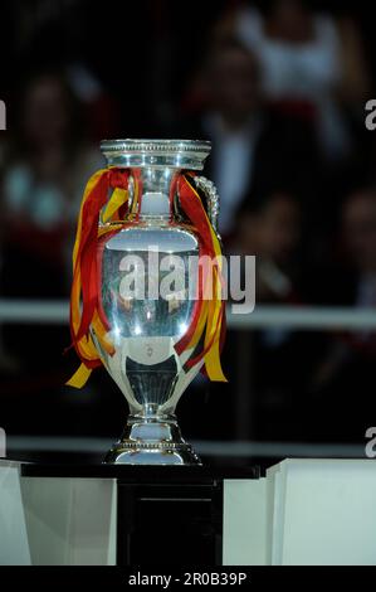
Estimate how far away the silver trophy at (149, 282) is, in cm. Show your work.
Endpoints: (151, 139), (160, 464)
Physical size ≈ 38.2 cm
Size in the image = √((160 - 151)² + (464 - 139)²) = 325 px
Focal length ≈ 3310 px
Distance = focal length · physical size / size in the image = 3310 · 38.2 / 325 = 389.1 cm
